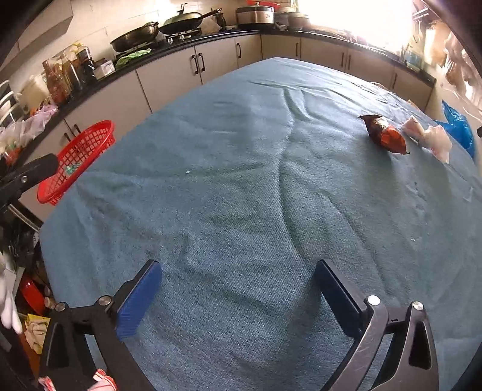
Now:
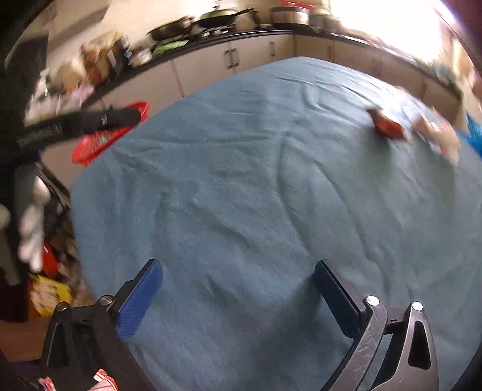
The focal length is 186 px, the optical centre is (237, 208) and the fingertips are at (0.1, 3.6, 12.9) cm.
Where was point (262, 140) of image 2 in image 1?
[257, 168]
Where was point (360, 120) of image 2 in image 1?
[356, 129]
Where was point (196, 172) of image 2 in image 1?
[182, 218]
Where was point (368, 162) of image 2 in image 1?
[373, 180]
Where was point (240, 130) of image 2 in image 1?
[227, 156]
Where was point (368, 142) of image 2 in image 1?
[370, 157]
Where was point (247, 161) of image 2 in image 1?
[243, 200]
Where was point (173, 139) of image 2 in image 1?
[146, 171]
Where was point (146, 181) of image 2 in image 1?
[122, 230]
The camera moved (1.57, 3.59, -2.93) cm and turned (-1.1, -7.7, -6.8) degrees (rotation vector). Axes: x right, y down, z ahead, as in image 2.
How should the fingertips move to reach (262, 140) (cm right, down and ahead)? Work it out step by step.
Same point in image 1: (257, 168)
Lens distortion: too large to triangulate
Estimated depth ≈ 18.1 cm
Right of the camera ≈ 2.6 cm
Down from the camera ≈ -7.0 cm
Offset = (right, down, depth) - fingertips = (2.6, -7.0, 18.1) - (0.1, 3.6, 12.9) = (2.5, -10.6, 5.2) cm
Between the fingers? no
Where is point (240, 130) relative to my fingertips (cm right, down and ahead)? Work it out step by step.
Same point in image 1: (227, 156)
Lens distortion: too large to triangulate
Estimated depth ≈ 19.6 cm
Right of the camera ≈ 0.3 cm
Down from the camera ≈ -8.7 cm
Offset = (right, down, depth) - fingertips = (0.3, -8.7, 19.6) - (0.1, 3.6, 12.9) = (0.2, -12.3, 6.7) cm
Between the fingers? no
